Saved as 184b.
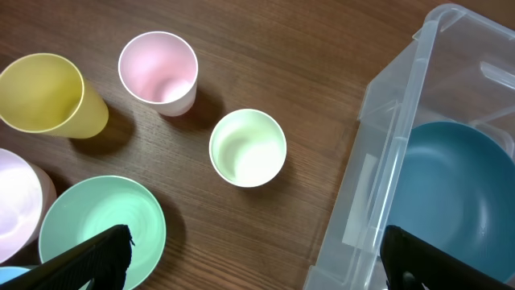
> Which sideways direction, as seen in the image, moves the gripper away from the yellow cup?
right
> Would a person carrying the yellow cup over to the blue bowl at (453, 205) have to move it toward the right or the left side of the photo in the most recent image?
right
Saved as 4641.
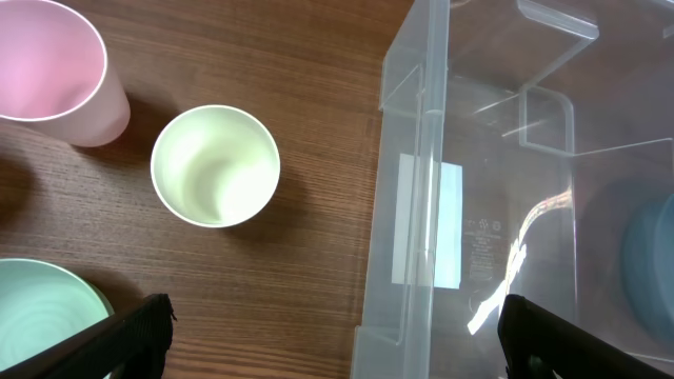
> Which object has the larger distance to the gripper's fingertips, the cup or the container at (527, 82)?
the container
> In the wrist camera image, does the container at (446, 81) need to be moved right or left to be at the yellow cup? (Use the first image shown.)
left
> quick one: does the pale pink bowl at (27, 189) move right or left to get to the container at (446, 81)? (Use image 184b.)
right
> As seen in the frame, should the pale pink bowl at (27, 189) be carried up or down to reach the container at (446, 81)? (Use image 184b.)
up
